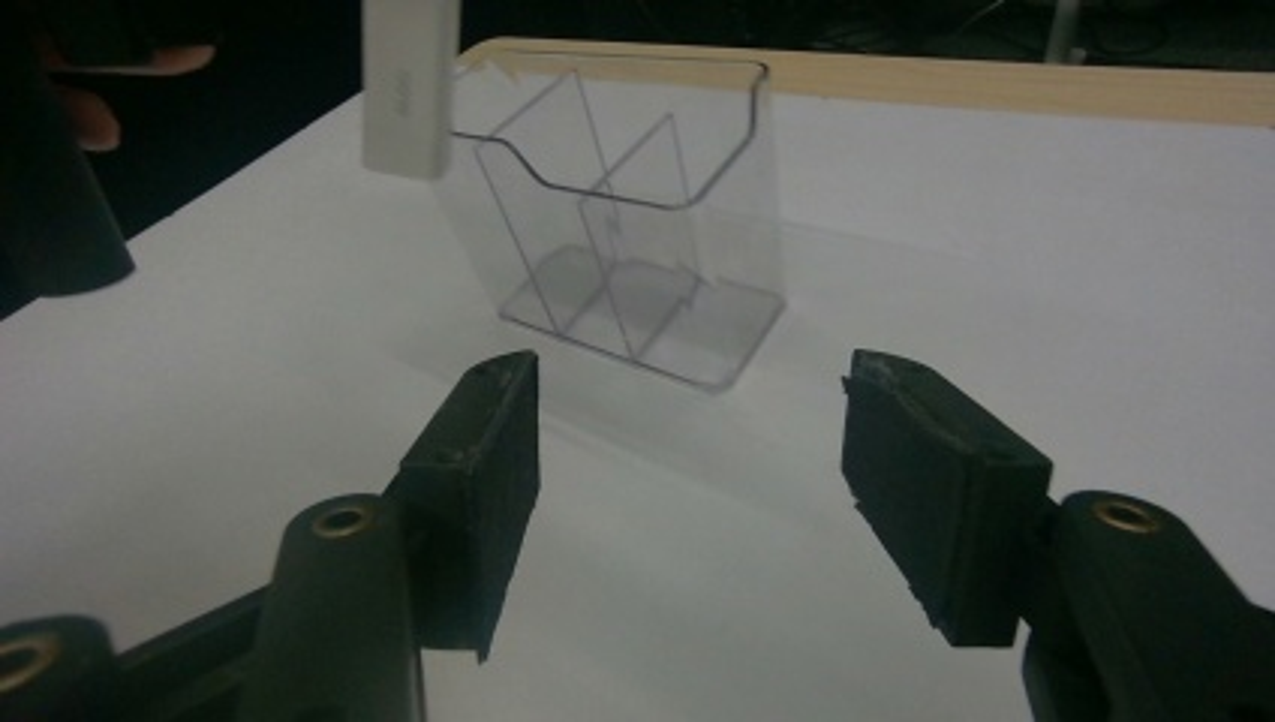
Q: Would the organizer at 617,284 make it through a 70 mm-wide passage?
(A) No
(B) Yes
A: A
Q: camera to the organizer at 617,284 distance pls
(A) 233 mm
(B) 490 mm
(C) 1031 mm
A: A
